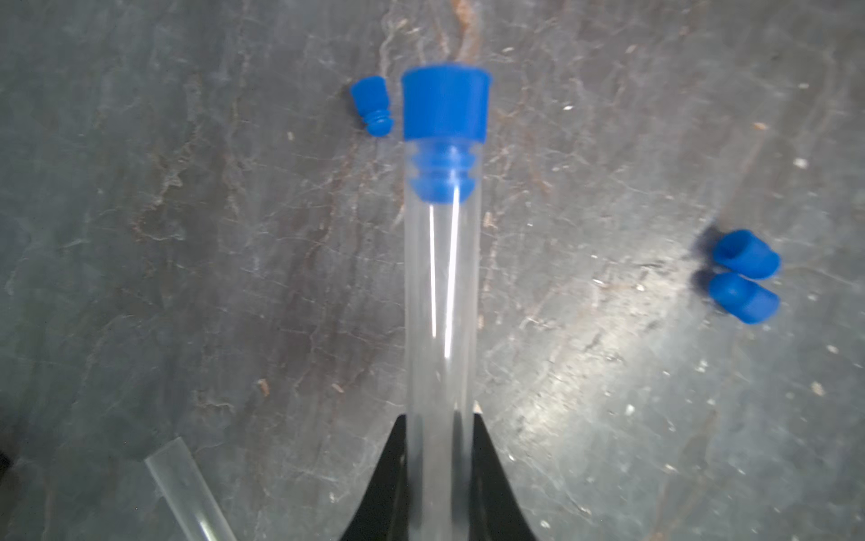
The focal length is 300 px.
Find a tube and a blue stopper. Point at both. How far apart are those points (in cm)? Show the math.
Tube: pixel (172, 466), depth: about 16.2 cm
Blue stopper: pixel (371, 89), depth: about 13.2 cm
Offset in the image plane: about 20.7 cm
Depth offset = 16.2 - 13.2 = 3.0 cm
Distance = sqrt(offset in the image plane^2 + depth offset^2) = sqrt(20.7^2 + 3.0^2) = 20.9 cm
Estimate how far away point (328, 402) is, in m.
0.156
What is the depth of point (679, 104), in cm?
13.9
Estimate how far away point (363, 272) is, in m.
0.150
